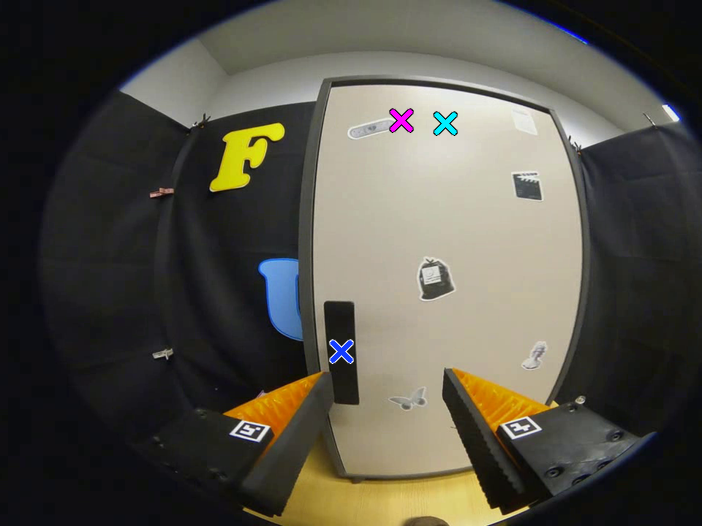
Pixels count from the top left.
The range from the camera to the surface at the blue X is 250 mm.
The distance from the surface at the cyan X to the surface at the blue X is 342 mm.
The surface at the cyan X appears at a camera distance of 240 mm.
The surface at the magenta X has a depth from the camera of 248 mm.
